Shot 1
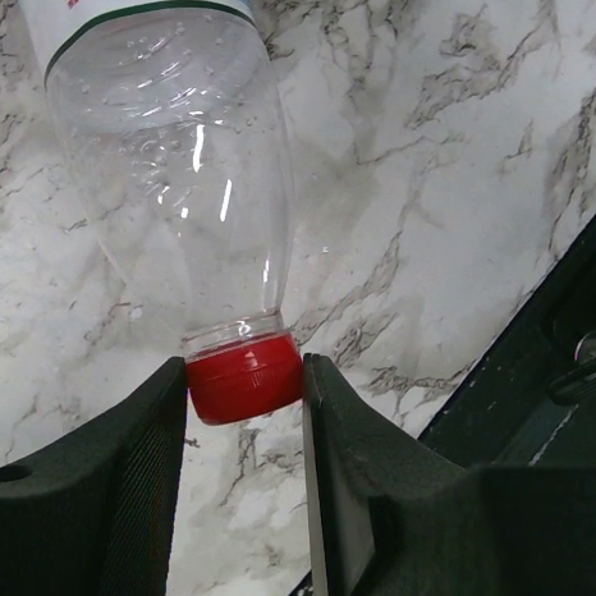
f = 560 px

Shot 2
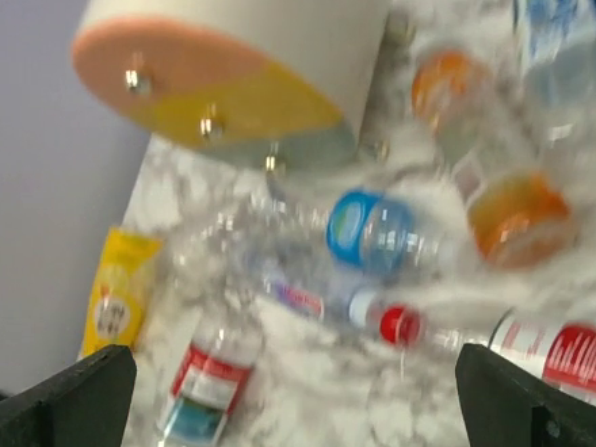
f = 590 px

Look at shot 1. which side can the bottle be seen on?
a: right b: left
b
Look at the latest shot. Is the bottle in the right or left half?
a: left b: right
b
